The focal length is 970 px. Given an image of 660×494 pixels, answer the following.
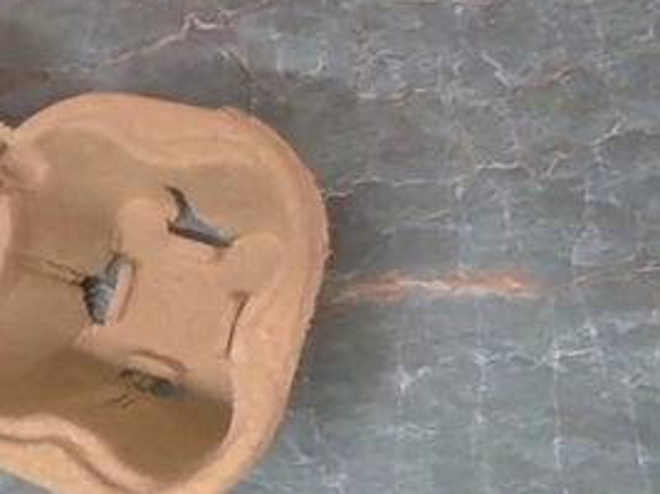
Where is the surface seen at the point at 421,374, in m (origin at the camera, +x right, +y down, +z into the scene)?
(0.024, 0.033, 0.269)

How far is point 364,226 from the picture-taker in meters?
0.281

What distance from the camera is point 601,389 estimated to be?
256mm

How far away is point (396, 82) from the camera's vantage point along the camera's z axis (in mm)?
286

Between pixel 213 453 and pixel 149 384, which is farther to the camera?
pixel 149 384

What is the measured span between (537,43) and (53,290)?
15.8cm

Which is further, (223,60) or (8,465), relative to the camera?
(223,60)

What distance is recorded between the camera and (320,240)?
0.242 meters

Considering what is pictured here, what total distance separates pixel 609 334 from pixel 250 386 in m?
0.092

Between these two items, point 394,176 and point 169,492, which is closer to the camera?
point 169,492

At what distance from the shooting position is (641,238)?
260 mm

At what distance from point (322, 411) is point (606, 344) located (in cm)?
7.6

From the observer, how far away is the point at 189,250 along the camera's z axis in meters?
0.292

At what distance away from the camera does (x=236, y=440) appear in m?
0.235

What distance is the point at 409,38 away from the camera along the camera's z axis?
28.8cm

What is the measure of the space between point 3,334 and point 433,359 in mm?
121

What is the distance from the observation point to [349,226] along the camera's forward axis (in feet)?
0.926

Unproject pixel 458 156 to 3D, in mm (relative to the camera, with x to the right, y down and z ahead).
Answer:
(36, -26, 277)

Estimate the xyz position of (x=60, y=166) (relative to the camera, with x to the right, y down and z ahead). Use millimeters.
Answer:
(-79, -23, 275)

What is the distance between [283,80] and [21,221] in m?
0.090

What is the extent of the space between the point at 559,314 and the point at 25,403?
0.471 feet
